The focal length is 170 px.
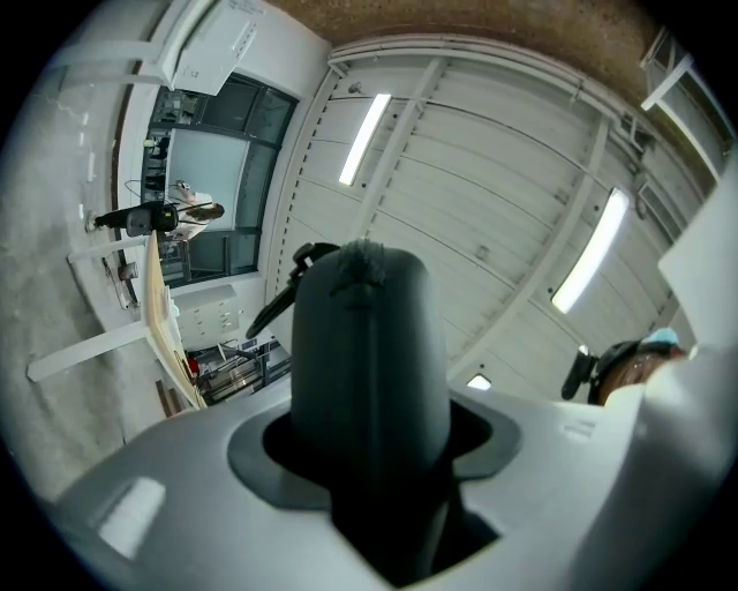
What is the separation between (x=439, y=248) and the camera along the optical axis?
184.4 cm

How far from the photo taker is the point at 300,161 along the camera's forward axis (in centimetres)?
244.3

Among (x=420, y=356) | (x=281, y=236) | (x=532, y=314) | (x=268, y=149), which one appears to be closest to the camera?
(x=420, y=356)

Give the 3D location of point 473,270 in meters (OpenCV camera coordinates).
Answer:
(1.073, -0.265, 1.714)

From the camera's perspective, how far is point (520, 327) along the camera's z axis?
1.567 metres

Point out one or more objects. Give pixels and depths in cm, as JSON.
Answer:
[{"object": "case", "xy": [370, 371], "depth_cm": 7.6}]

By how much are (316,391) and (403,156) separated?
2417 millimetres

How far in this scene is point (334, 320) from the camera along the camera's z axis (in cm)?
8.6

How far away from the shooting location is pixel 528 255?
1373 mm

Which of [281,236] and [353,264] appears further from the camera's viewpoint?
[281,236]

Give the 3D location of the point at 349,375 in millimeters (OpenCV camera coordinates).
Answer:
(-11, 37, 76)

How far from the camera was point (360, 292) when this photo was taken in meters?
0.087

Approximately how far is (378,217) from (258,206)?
7.955ft

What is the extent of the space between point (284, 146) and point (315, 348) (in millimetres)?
3784

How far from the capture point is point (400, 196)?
1912 millimetres

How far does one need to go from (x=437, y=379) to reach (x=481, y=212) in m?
1.999

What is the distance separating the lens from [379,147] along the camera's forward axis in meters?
1.828

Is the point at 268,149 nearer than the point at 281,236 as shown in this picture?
Yes
